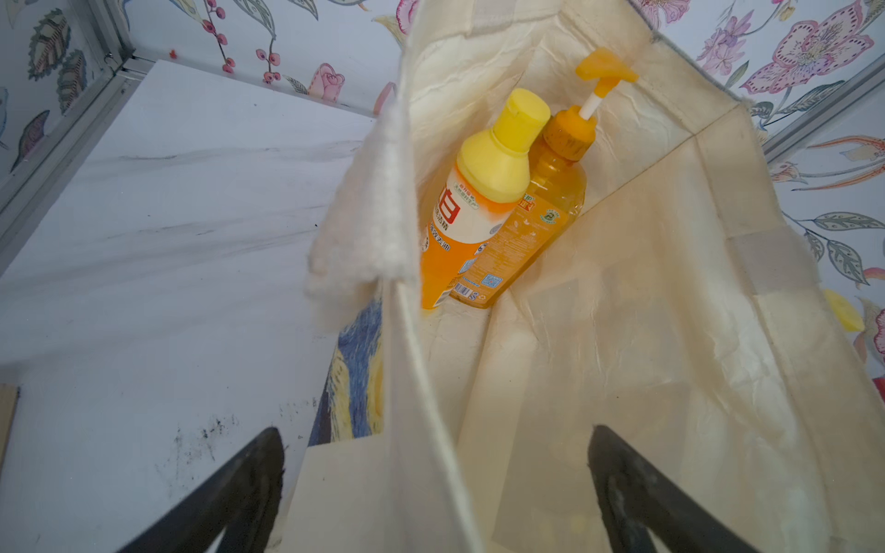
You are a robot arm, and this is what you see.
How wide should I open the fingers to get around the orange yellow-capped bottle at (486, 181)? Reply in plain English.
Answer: It measures about 2.0 inches.
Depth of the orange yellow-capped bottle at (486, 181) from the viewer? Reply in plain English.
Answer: The orange yellow-capped bottle at (486, 181) sits about 7.9 inches away.
